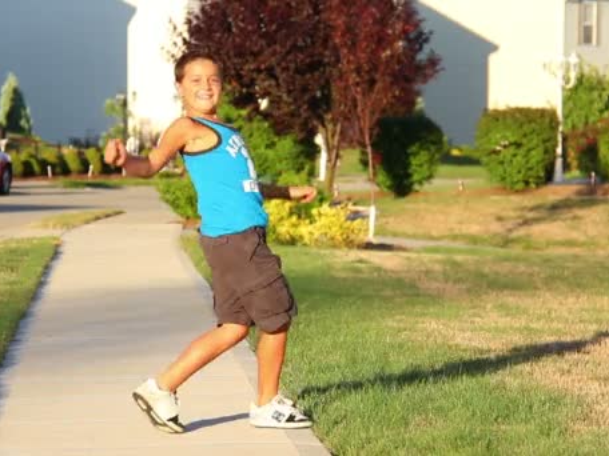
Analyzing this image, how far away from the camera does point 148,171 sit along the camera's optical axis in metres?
8.43

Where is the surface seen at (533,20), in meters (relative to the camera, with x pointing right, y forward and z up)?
(8.57, 69.22, 7.77)

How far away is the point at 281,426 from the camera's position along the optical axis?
8539 mm

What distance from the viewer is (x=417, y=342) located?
1212cm

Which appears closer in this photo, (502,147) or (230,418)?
(230,418)

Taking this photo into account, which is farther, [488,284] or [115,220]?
[115,220]

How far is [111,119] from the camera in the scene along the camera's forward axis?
68.5 m

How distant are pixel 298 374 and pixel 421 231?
20.7 metres

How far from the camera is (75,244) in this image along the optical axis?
22.0 metres

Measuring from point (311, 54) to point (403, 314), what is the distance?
15.9 meters

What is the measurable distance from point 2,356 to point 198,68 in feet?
10.4

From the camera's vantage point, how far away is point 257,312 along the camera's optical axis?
8554 mm

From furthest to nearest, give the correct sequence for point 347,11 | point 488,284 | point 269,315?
point 347,11, point 488,284, point 269,315

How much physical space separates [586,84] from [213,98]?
51.2 meters

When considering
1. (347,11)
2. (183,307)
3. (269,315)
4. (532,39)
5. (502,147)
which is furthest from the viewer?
(532,39)

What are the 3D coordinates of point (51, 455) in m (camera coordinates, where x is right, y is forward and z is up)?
(-1.07, 7.81, -0.96)

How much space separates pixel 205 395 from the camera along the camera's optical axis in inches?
380

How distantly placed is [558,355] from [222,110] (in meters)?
22.3

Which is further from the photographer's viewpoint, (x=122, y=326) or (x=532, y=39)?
(x=532, y=39)

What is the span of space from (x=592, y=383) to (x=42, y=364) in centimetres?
317

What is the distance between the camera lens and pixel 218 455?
7.95m

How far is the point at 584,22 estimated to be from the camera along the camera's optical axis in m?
63.6

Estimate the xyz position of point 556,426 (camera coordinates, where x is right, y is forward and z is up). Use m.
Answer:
(1.16, 8.53, -0.91)
